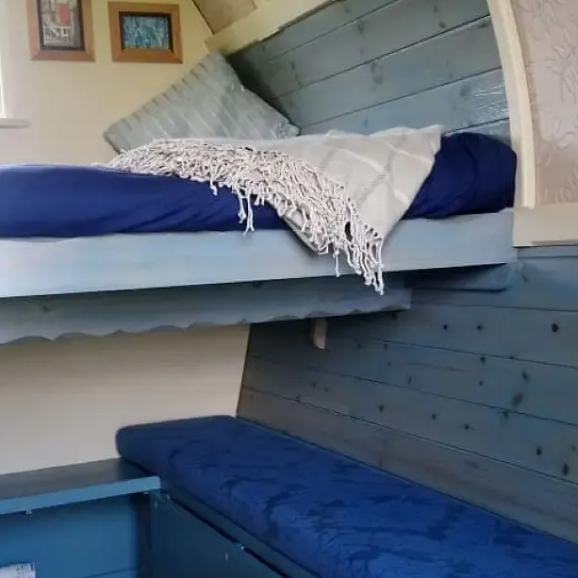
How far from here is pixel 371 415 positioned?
8.77 feet

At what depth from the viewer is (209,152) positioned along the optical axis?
6.69 ft

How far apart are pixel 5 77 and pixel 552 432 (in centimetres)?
206

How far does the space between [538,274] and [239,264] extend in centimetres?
65

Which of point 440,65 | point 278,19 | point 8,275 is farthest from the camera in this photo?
point 278,19

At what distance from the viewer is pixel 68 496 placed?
9.56 feet

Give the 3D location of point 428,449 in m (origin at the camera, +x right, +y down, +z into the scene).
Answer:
(0.34, 0.39, 2.40)

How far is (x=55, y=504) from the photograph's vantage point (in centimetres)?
293

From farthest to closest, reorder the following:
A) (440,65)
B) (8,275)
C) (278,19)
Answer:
(278,19) > (440,65) > (8,275)

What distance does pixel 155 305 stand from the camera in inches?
94.6

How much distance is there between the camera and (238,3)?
120 inches

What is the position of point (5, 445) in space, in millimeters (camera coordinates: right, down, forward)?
(-919, 508, 3183)

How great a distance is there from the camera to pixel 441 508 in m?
2.14

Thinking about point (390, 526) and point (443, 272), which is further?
point (443, 272)

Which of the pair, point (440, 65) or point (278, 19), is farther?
point (278, 19)

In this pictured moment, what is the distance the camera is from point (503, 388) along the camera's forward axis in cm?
218

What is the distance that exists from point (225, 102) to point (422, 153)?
3.82ft

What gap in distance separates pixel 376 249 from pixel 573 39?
0.57 meters

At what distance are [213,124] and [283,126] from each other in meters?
0.25

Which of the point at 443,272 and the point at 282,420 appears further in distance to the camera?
the point at 282,420

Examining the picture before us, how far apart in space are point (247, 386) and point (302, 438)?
0.50m

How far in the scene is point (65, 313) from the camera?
90.8 inches

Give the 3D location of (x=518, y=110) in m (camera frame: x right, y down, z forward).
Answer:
(0.49, -0.38, 2.11)
